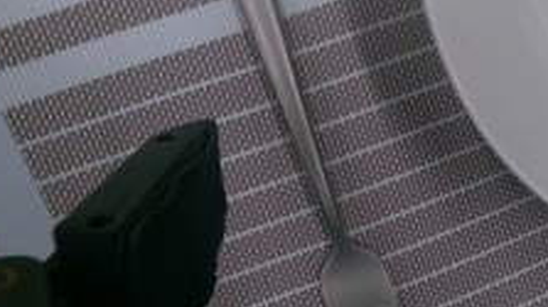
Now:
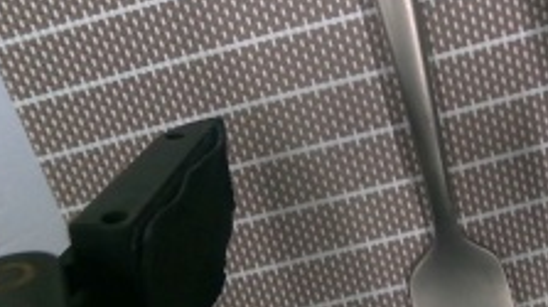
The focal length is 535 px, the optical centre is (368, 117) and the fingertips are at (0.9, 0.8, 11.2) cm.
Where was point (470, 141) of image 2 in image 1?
[349, 179]
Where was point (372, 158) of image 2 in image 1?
[285, 196]
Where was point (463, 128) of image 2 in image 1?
[343, 171]
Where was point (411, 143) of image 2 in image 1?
[310, 184]
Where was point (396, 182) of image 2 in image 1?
[303, 211]
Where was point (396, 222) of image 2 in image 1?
[306, 238]
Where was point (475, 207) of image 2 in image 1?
[358, 223]
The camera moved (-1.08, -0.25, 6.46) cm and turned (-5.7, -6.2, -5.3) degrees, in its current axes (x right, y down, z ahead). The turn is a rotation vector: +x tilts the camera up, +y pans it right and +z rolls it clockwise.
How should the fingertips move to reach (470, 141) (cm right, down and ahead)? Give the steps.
In image 1: (349, 179)
Lens distortion: small
Without the rotation = (349, 179) rotated by (5.7, 6.2, 5.3) degrees = (404, 126)
Shift in x = 404 − 470 = -66 px
Pixels from centre = 404 − 368 = 36 px
Depth = (focal length × move right − pixels from centre × move ahead) ÷ shift = (535 × (-1.08) − 36 × 6.46) ÷ (-66) = (-577.8 − 232.56) ÷ (-66) = -810.36 ÷ (-66) = 12.3 cm
Right of the camera = (x − centre x) × depth ÷ focal length = (470 − 368) × 12.3 ÷ 535 = 2.3 cm
Down from the camera = (y − centre y) × depth ÷ focal length = (141 − 117) × 12.3 ÷ 535 = 0.6 cm
Offset = (right, down, depth) − fingertips = (2.3, 0.6, 12.3) − (0.9, 0.8, 11.2) = (1.4, -0.2, 1.1) cm
Between the fingers? maybe
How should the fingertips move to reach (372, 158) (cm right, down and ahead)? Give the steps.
In image 1: (285, 196)
Lens distortion: small
Without the rotation = (285, 196) rotated by (5.7, 6.2, 5.3) degrees = (340, 137)
Shift in x = 340 − 372 = -32 px
Pixels from centre = 340 − 368 = -28 px
Depth = (focal length × move right − pixels from centre × move ahead) ÷ shift = (535 × (-1.08) − (-28) × 6.46) ÷ (-32) = (-577.8 − (-180.88)) ÷ (-32) = -396.92 ÷ (-32) = 12.4 cm
Right of the camera = (x − centre x) × depth ÷ focal length = (372 − 368) × 12.4 ÷ 535 = 0.1 cm
Down from the camera = (y − centre y) × depth ÷ focal length = (158 − 117) × 12.4 ÷ 535 = 1.0 cm
Offset = (right, down, depth) − fingertips = (0.1, 1.0, 12.4) − (0.9, 0.8, 11.2) = (-0.8, 0.2, 1.2) cm
Between the fingers? maybe
